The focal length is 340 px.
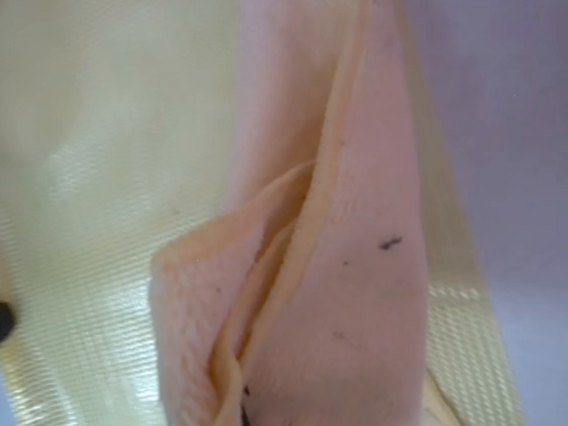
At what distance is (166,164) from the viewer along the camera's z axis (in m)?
0.150

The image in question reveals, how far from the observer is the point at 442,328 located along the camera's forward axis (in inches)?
5.74

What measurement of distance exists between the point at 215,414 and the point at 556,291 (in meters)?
0.135

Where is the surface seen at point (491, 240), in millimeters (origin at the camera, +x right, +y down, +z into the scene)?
(77, 10, 143)

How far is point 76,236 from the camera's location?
15.6cm

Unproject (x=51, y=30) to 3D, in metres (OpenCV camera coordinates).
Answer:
(-0.111, -0.081, 0.152)

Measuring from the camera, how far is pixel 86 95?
5.98 inches

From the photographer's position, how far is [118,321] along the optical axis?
6.16 inches

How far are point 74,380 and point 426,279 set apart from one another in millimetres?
173

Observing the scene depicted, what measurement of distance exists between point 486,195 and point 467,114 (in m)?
0.029

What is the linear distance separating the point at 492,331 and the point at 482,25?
0.107 m

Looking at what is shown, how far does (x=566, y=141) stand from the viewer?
0.140 meters

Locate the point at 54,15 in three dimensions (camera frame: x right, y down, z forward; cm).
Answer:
(-10.9, -8.7, 15.2)

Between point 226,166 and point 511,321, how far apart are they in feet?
0.411

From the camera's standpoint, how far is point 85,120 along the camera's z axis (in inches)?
6.01

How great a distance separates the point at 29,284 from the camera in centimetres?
16.0

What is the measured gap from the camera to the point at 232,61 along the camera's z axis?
0.475 feet

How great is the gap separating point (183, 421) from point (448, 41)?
0.148 metres
